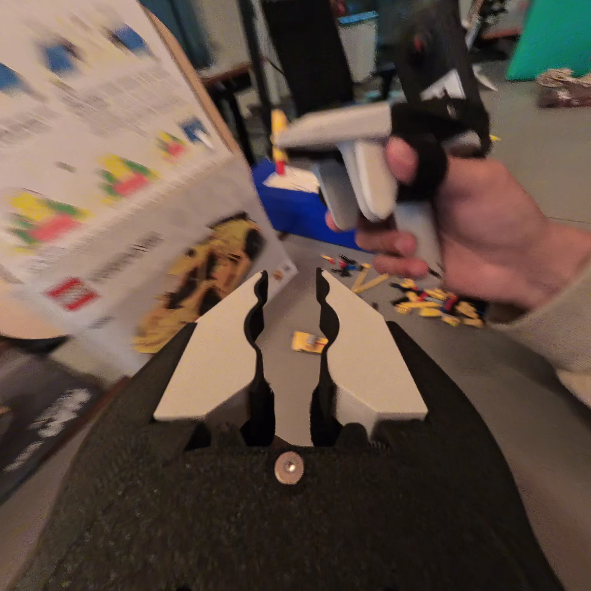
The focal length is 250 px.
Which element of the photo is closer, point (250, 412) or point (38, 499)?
point (250, 412)

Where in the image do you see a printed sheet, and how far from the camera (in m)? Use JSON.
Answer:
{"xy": [96, 127], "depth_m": 0.257}

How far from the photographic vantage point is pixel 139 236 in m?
0.250

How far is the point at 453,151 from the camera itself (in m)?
0.174

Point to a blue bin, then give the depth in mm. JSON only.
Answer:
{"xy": [297, 204], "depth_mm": 428}

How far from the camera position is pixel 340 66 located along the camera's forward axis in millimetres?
1188

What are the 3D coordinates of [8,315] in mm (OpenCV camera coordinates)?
(-262, 18, 227)

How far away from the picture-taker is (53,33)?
0.233 meters

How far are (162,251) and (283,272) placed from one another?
0.622 ft

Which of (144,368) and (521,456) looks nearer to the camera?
(144,368)

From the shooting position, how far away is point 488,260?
0.588ft

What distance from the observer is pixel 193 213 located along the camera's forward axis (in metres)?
0.289

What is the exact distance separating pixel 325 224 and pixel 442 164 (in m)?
0.291

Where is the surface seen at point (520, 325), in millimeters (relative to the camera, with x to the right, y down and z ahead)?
(169, 23, 186)

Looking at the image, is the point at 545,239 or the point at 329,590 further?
the point at 545,239

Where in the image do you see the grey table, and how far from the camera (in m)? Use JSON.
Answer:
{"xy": [511, 394], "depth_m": 0.247}

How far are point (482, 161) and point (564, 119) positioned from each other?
0.804 metres

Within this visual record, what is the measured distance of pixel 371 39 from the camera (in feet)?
12.886

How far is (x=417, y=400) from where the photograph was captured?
67 millimetres

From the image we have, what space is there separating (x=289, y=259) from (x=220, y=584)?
393mm
